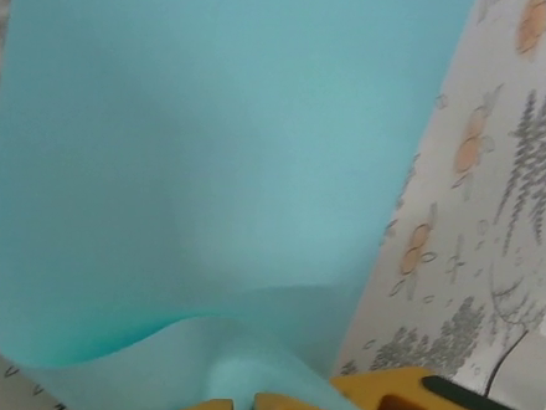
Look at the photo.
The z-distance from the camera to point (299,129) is 9.9 centimetres.
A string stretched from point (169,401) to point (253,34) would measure 6.7 centimetres.
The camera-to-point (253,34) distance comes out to 8.4 centimetres.
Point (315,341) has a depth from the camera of 12.8 centimetres.
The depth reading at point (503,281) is 22.4 centimetres.
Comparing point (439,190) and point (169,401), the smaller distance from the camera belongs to point (169,401).
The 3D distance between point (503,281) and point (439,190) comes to 9.8 centimetres.
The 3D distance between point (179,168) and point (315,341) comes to 6.9 centimetres.
